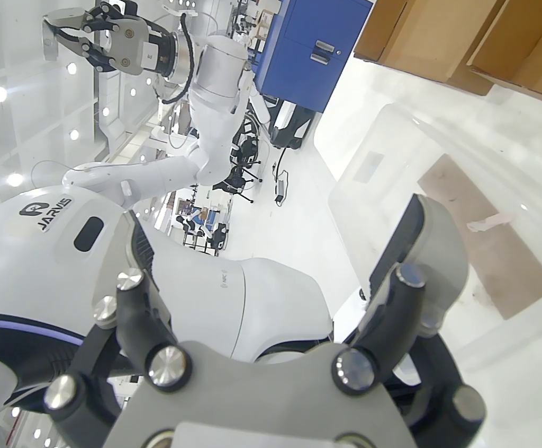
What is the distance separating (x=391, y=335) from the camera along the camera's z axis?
0.070m

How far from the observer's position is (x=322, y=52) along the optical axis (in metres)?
1.267

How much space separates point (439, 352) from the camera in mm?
79

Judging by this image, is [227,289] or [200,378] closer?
[200,378]

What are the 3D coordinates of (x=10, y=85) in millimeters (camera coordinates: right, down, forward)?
(-3321, -1728, 2670)

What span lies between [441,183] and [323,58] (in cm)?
124.1

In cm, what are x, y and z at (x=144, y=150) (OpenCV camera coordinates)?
(-278.7, -164.4, 542.4)

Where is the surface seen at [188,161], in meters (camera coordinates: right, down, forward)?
(-0.186, -0.147, 0.581)

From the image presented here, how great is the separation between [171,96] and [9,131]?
4289mm

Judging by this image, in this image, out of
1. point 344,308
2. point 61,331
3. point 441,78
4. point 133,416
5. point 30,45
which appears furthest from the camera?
point 30,45

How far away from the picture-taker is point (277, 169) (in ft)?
10.582

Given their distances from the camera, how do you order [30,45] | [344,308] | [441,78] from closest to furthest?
[441,78] → [344,308] → [30,45]

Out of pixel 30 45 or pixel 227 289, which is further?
pixel 30 45

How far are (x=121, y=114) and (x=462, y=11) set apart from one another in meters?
6.439

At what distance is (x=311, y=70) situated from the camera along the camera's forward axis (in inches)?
51.27

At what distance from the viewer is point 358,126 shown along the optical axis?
0.566 meters

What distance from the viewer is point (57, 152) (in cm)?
382.2

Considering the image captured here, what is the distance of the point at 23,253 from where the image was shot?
0.942 ft

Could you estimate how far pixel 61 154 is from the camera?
3926mm

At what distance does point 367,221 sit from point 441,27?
14.09 inches

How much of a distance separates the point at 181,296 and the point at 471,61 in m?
0.502

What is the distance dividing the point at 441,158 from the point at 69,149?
540.5cm
